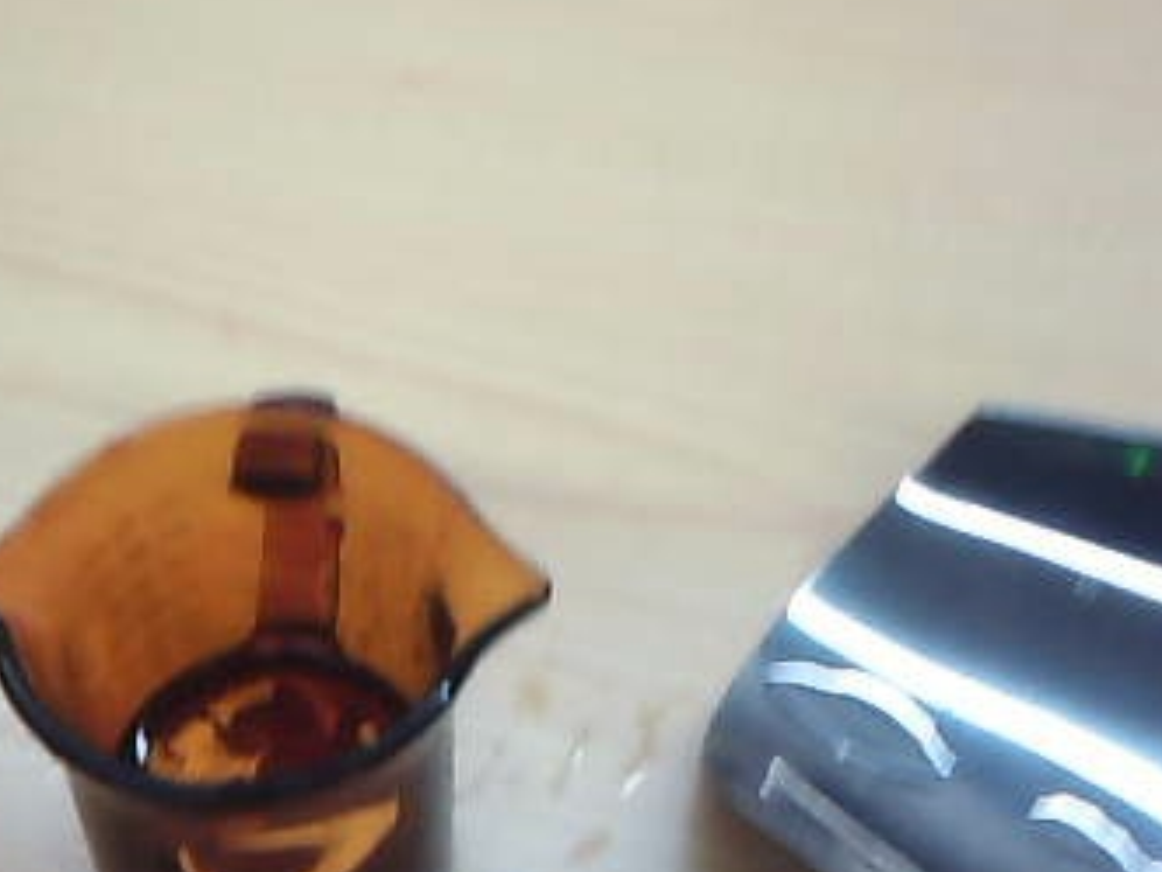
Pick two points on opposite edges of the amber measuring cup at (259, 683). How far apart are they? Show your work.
True size ≈ 7.3 cm
Edge pixels: (60, 484), (446, 870)
Apparent size = √((446 - 60)² + (870 - 484)²) = 546 px
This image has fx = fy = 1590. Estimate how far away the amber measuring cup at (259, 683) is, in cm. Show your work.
Depth = focal length · true size / apparent size = 1590 · 7.3 / 546 = 21.3 cm
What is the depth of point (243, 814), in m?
0.167
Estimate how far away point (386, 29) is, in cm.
39.0
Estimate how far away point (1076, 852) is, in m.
0.208
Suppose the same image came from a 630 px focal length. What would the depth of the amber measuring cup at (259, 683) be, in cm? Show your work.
Depth = focal length · true size / apparent size = 630 · 7.3 / 546 = 8.4 cm
